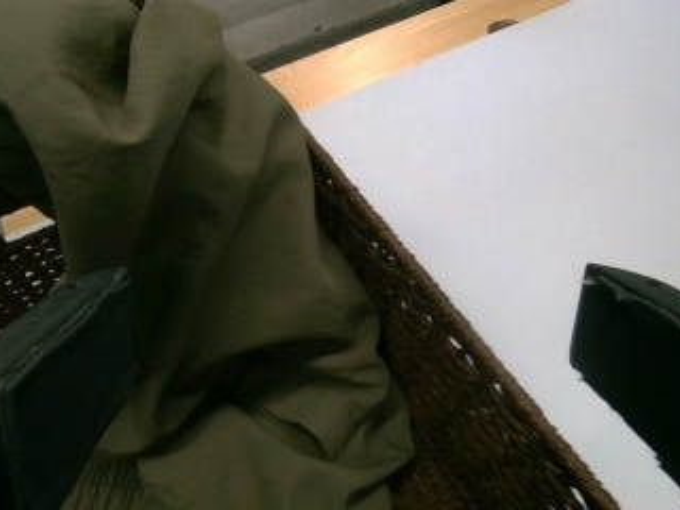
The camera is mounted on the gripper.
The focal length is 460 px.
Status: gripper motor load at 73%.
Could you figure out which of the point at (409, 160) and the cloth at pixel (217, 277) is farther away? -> The point at (409, 160).
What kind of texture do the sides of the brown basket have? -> Woven, with small gaps
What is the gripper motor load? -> The gripper motor load is 73%.
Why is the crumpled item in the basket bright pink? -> It isn't bright pink; it is a dark olive green.
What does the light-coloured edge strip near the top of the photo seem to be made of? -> Wood
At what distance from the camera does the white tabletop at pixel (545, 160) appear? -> 39.4 cm.
